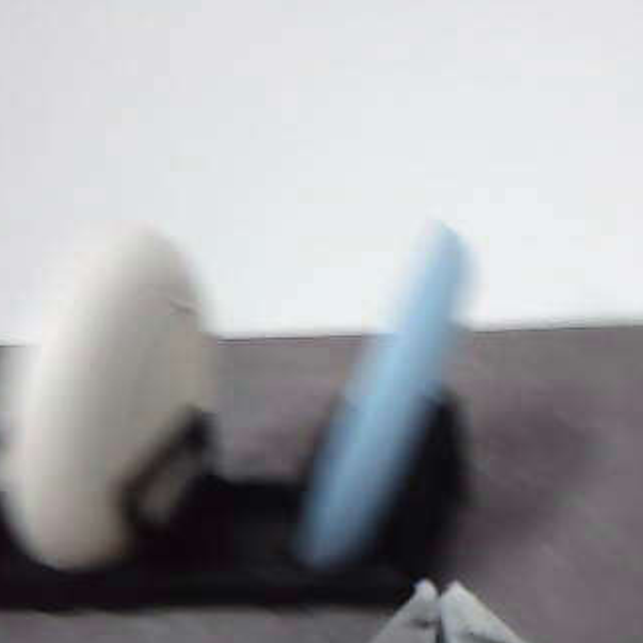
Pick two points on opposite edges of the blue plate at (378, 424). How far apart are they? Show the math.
True size ≈ 17.5 cm
Opposite edges: (314, 566), (461, 245)
Size in pixels = √((461 - 314)² + (566 - 245)²) = 353 px
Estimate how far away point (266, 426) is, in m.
0.696
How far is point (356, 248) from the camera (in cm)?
80.8
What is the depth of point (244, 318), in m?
0.868
